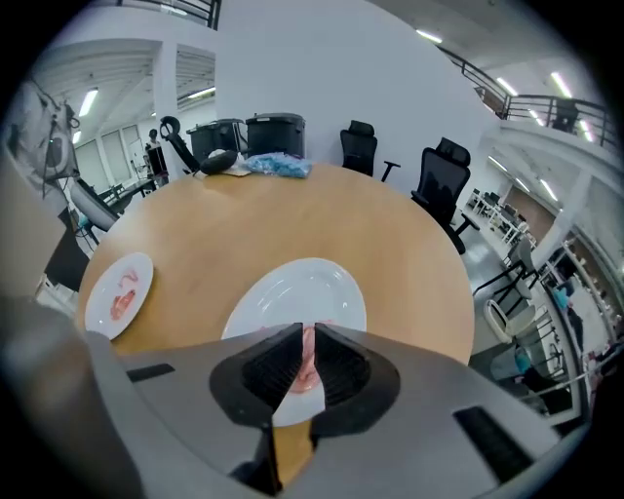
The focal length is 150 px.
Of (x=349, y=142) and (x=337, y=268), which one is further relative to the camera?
(x=349, y=142)

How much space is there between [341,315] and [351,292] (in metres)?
0.029

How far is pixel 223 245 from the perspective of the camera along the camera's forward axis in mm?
214

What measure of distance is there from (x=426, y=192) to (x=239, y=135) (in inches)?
85.13

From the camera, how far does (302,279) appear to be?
17.2 cm

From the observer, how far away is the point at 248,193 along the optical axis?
35.6 centimetres

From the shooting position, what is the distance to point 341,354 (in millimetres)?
74

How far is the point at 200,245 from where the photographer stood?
8.24 inches

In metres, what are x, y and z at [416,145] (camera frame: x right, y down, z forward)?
(1.489, -1.463, 1.490)

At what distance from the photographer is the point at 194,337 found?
11.6 centimetres

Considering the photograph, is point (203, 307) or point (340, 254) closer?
point (203, 307)

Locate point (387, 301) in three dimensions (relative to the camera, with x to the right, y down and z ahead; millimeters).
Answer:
(99, 63, 167)

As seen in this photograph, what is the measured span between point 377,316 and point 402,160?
2374mm

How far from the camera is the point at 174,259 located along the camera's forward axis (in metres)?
0.181

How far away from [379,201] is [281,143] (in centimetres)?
133.2

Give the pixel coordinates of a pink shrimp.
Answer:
(308,352)

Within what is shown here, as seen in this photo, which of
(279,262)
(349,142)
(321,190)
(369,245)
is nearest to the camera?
(279,262)

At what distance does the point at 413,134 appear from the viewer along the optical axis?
1395 mm
